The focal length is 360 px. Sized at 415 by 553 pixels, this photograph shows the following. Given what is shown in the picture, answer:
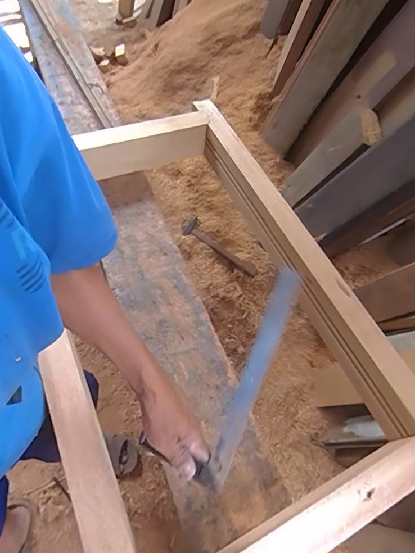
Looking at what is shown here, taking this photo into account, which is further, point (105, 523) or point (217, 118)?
point (217, 118)

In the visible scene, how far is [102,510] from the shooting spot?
0.485m

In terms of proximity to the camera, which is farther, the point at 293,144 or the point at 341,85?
the point at 293,144

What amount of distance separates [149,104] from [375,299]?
3.389 feet

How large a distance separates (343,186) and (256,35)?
65.1 centimetres

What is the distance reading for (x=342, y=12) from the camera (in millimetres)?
829

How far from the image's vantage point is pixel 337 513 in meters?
0.517

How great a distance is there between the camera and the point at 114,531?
481mm

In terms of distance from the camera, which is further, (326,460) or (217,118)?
(326,460)

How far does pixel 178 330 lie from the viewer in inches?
29.09

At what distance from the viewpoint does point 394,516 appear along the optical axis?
33.63 inches

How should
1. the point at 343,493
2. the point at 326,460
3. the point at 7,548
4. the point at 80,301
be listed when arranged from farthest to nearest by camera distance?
1. the point at 326,460
2. the point at 7,548
3. the point at 343,493
4. the point at 80,301

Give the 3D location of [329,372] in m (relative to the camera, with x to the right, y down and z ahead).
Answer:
(0.374, 0.293, 1.112)

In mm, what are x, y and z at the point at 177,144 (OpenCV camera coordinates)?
(-74, -332, 911)

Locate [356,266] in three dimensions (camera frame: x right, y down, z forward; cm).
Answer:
(40.5, -2.8, 98.6)

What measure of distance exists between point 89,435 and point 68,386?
0.262ft

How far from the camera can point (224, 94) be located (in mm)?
1250

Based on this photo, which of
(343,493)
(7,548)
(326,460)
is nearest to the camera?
(343,493)

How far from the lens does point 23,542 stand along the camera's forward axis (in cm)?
96.7

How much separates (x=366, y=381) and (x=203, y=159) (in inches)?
33.48

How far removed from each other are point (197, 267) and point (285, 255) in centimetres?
42.3

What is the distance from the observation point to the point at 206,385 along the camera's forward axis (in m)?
0.690

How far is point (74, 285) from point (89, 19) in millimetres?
2498
